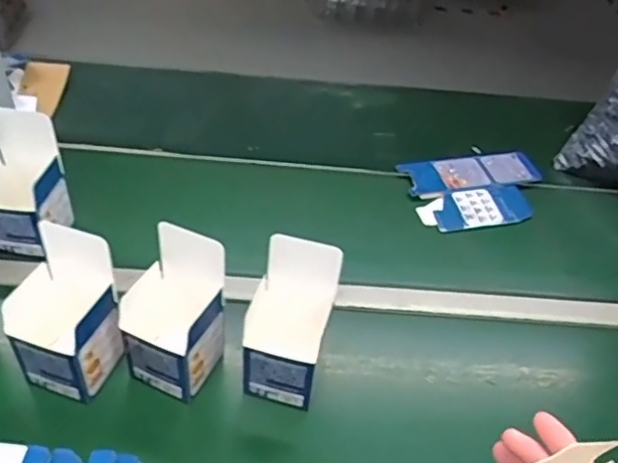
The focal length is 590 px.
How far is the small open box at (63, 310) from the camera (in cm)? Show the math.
Opposite edges: (59, 224), (61, 395)
Real span ≈ 18.5 cm
Span in the image = √((61 - 59)² + (395 - 224)²) = 171 px
Distance from the camera = focal length × real span / span in the image = 590 × 18.5 / 171 = 63.8 cm
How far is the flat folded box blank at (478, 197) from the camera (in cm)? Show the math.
Opposite edges: (410, 193), (542, 179)
Real span ≈ 22.4 cm
Span in the image = √((542 - 410)² + (193 - 179)²) = 133 px
Distance from the camera = focal length × real span / span in the image = 590 × 22.4 / 133 = 99.4 cm
